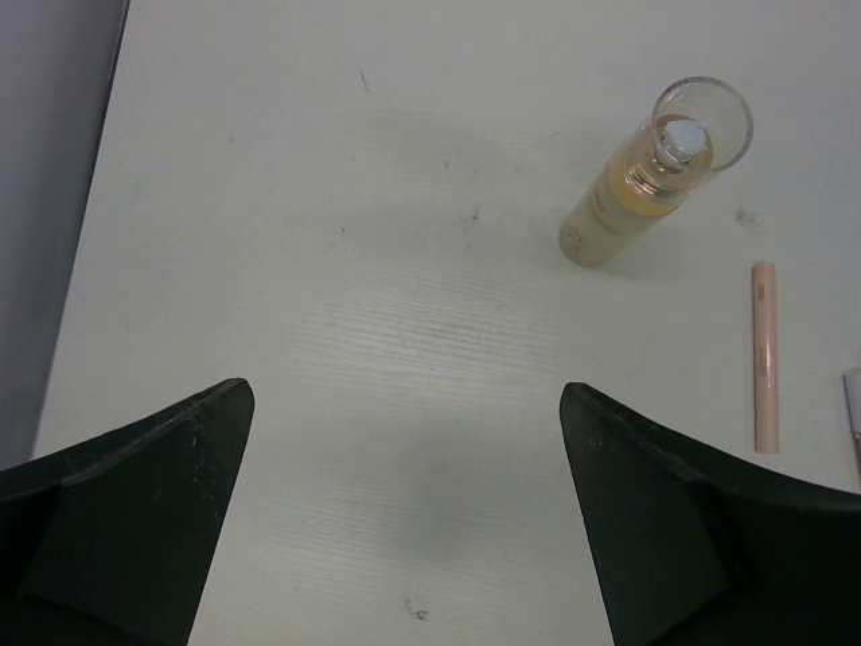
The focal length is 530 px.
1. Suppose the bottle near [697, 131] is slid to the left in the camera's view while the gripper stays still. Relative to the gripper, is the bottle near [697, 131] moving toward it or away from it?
toward it
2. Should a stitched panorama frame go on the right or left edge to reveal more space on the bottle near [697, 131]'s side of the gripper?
right
